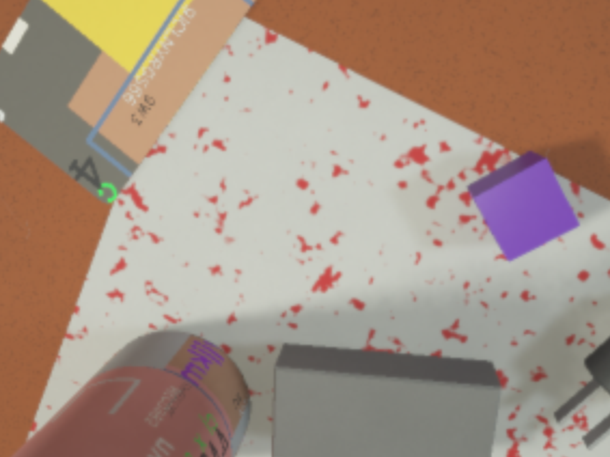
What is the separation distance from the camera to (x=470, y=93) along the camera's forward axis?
7.73 inches

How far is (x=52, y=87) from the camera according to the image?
0.21m

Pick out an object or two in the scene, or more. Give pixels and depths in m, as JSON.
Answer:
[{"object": "block", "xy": [384, 410], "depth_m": 0.198}, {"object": "card", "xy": [119, 31], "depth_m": 0.204}, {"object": "cube", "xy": [522, 205], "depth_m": 0.180}]

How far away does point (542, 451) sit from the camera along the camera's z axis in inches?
8.54

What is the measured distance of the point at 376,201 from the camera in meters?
0.21

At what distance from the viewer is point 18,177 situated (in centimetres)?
22.0

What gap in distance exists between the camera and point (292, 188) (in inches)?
8.21

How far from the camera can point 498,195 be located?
0.18 meters

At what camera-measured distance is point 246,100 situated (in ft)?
0.67
